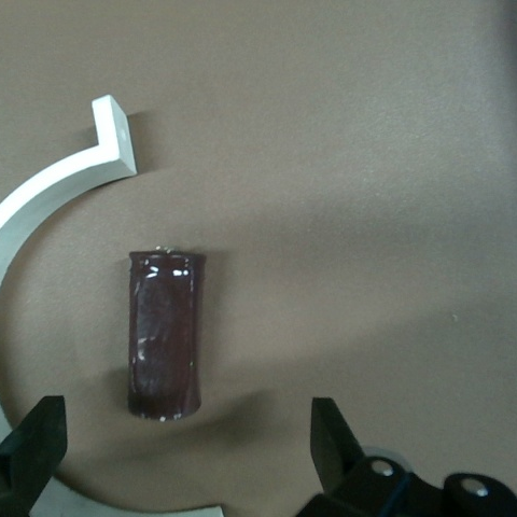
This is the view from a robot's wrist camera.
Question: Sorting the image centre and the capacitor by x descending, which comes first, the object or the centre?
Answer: the centre

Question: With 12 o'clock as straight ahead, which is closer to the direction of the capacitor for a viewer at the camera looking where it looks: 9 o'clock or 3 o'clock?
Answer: 9 o'clock

